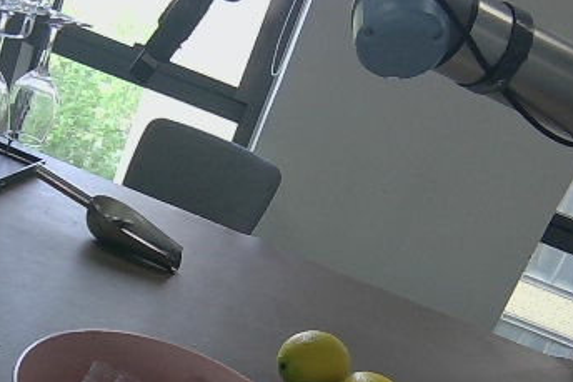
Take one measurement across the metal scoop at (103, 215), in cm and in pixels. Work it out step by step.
Actual span: about 23.7 cm
Edges: (36, 171), (179, 266)
Span in pixels = sqrt((179 - 36)^2 + (266 - 171)^2) = 172 px
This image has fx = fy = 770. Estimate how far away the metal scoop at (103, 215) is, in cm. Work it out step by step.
Distance = focal length * actual span / span in pixels = 770 * 23.7 / 172 = 106.1 cm
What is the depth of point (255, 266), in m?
1.201
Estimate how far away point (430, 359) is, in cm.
108.0
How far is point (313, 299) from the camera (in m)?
1.146
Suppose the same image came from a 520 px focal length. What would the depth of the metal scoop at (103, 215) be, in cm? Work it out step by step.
Distance = focal length * actual span / span in pixels = 520 * 23.7 / 172 = 71.7 cm
